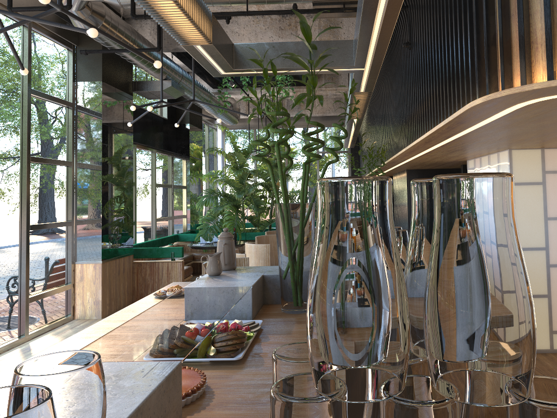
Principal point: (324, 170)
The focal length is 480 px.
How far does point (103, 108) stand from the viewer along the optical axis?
678 cm

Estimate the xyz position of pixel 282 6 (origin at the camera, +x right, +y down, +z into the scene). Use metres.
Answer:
(-0.64, -2.45, 7.22)

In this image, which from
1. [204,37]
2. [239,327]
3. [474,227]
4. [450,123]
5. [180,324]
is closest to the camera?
[474,227]

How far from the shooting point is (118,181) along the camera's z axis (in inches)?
283

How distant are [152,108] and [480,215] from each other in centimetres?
558

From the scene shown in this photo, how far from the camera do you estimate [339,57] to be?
2.67 metres

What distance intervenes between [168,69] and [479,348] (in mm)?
7722

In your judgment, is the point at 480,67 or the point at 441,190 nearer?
the point at 441,190

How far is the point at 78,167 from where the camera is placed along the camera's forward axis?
6.70 m

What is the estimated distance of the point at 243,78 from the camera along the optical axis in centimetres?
1019

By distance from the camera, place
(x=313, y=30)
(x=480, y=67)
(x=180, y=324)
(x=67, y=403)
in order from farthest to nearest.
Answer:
1. (x=313, y=30)
2. (x=480, y=67)
3. (x=180, y=324)
4. (x=67, y=403)

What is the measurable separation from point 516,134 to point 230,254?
2.28 metres

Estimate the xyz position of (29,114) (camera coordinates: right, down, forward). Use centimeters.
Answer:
(-351, -67, 574)

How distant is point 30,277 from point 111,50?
2.87m

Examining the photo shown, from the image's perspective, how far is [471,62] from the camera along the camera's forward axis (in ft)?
8.26

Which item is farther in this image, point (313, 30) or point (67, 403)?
point (313, 30)

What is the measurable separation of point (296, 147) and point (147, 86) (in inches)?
296

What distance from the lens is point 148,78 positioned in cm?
941

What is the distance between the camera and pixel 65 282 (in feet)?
21.3

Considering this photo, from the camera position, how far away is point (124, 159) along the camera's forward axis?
24.4ft

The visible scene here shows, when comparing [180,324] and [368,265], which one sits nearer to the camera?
[368,265]

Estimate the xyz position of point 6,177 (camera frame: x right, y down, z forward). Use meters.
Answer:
(-3.56, 0.08, 5.40)

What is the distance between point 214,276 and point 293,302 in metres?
0.48
